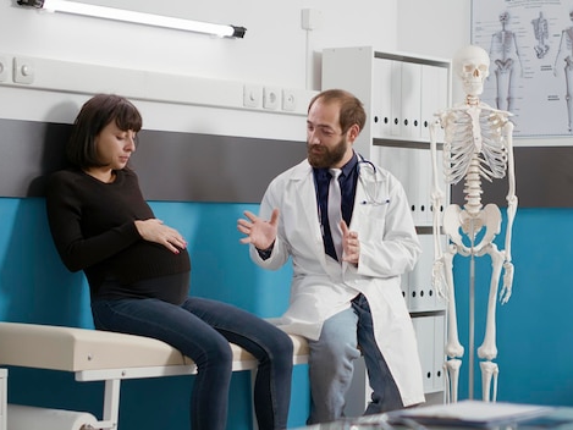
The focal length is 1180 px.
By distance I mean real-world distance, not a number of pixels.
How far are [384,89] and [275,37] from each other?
530mm

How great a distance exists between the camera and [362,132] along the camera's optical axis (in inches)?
202

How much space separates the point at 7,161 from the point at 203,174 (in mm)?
909

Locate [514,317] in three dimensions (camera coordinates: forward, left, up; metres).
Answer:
(5.66, -1.10, -0.49)

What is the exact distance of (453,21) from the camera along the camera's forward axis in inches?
227

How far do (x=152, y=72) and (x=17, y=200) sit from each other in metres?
0.76

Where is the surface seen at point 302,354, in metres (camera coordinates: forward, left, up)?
(4.38, -0.06, -0.52)

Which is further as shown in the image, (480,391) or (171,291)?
(480,391)

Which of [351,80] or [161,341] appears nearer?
[161,341]

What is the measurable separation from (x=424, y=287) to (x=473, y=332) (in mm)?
303

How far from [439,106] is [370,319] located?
1.33 meters

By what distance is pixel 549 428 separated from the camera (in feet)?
6.20

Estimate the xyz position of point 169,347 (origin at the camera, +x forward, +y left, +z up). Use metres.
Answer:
(3.95, 0.39, -0.44)

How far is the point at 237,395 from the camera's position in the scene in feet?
16.1

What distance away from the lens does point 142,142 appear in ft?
14.8

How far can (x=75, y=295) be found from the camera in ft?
14.1

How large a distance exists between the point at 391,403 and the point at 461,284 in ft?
4.74

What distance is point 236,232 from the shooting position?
4.93m

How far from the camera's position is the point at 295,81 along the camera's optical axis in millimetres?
5172

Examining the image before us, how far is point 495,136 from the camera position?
513 centimetres

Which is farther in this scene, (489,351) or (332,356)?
(489,351)
